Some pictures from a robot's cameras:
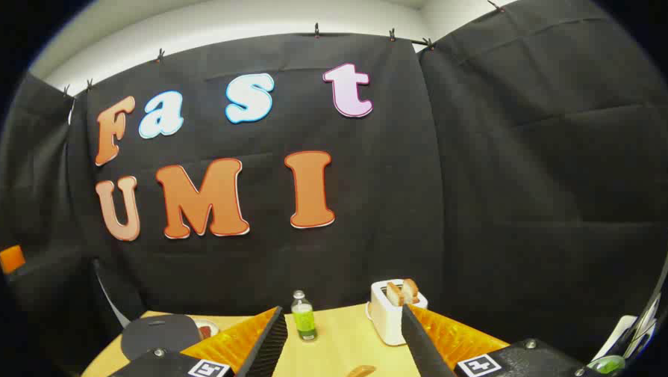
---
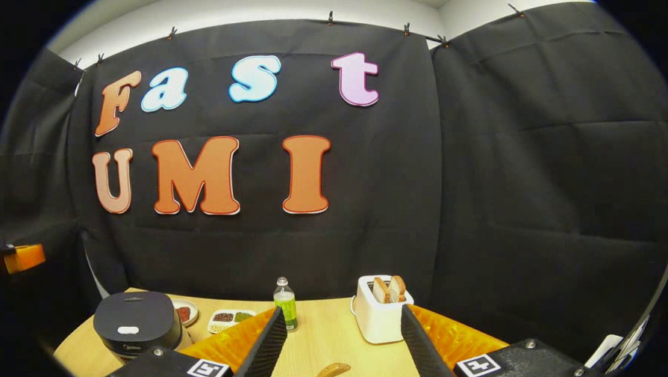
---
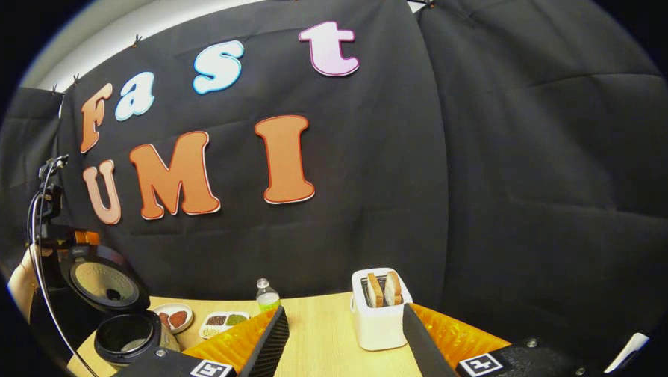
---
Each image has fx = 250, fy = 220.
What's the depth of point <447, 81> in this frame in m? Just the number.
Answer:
0.719
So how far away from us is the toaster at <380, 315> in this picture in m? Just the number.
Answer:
0.408
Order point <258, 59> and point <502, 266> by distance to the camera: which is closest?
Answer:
point <502, 266>
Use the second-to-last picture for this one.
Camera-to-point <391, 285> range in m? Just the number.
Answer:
0.571
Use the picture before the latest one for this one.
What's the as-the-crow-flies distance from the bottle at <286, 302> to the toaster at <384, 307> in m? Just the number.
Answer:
0.273
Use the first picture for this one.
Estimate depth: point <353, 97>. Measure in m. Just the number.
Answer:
0.891
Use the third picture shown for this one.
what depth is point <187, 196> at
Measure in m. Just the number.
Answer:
0.719
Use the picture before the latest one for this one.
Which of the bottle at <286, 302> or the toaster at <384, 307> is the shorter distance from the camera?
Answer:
toaster
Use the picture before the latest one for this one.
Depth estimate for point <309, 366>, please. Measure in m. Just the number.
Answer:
0.422
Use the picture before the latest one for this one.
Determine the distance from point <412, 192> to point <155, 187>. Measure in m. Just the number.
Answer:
1.023
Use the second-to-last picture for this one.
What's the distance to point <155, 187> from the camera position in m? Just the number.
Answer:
0.753
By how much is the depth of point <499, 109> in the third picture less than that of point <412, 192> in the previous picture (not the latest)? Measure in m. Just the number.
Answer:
0.350
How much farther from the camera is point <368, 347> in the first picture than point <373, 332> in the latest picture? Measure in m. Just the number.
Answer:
0.110
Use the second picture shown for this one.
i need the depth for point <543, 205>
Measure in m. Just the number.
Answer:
0.524
